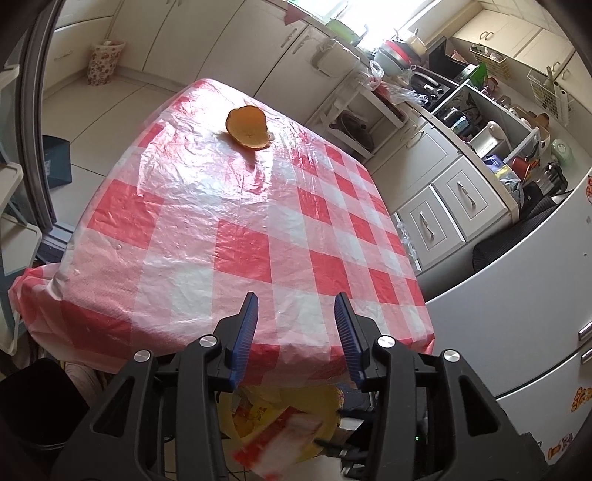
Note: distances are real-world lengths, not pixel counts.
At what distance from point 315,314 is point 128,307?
0.163m

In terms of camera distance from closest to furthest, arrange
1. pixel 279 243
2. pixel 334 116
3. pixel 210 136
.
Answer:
pixel 279 243
pixel 210 136
pixel 334 116

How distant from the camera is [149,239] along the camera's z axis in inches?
5.92

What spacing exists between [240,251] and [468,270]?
1.006m

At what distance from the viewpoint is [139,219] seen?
15.2cm

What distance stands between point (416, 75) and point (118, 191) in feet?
6.609

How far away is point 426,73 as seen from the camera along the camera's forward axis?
117.5 centimetres

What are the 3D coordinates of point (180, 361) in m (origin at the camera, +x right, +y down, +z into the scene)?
(-0.040, 0.042, 0.064)

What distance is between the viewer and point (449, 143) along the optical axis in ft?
2.720

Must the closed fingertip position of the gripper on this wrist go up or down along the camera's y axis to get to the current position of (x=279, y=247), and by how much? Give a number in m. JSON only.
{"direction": "up", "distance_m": 0.028}

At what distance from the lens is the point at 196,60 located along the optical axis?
901 millimetres

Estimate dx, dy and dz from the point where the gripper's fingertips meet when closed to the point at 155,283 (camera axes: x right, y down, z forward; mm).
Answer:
(-97, -5, 5)

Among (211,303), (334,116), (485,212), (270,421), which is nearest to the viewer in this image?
(211,303)

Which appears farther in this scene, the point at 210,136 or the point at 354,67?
the point at 354,67

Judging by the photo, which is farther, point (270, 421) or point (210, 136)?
point (270, 421)

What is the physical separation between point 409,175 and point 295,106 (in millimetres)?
780

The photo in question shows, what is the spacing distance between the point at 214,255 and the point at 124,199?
95mm

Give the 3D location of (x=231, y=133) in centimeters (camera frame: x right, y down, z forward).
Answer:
(-9.1, -15.6, 29.5)

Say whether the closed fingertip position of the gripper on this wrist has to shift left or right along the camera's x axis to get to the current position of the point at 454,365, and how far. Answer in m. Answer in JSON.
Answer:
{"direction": "right", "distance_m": 0.057}

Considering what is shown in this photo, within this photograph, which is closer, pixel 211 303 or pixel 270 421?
pixel 211 303

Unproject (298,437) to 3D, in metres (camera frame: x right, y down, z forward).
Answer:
(0.009, 0.388, 0.326)

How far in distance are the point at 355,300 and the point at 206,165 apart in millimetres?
237

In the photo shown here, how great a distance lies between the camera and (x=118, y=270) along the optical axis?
0.397 ft

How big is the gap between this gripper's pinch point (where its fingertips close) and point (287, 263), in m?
0.102

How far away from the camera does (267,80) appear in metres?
1.071

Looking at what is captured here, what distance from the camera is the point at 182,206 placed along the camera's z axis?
0.618 feet

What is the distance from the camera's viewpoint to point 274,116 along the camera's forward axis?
45.1 centimetres
